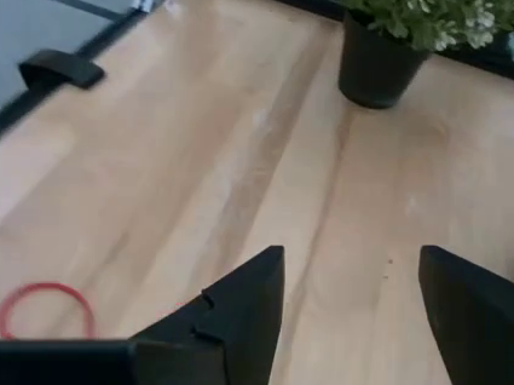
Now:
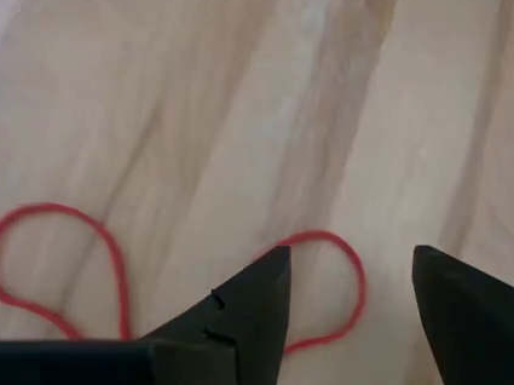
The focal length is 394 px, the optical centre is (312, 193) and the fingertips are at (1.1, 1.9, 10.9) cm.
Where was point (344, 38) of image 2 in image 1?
[240, 198]
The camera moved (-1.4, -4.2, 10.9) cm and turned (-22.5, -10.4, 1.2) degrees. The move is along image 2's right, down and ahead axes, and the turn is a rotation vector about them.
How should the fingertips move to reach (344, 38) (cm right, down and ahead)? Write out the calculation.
Match in image 1: (240, 198)
Lens distortion: small
Without the rotation = (240, 198) rotated by (22.5, 10.4, -1.2) degrees = (309, 37)
Shift in x = 309 - 344 = -35 px
Pixels from centre = 309 - 312 = -3 px
Depth = (focal length · move right - pixels from centre · move ahead) / shift = (394 · (-1.4) - (-3) · 10.9) / (-35) = (-551.6 - (-32.7)) / (-35) = -518.9 / (-35) = 14.8 cm
Right of the camera = (x - centre x) · depth / focal length = (344 - 312) · 14.8 / 394 = 1.2 cm
Down from the camera = (y - centre y) · depth / focal length = (38 - 193) · 14.8 / 394 = -5.8 cm
From the fingertips = (right, down, depth) - fingertips = (1.2, -5.8, 14.8) - (1.1, 1.9, 10.9) = (0.1, -7.7, 3.9) cm
Is that point where the fingertips would close? no
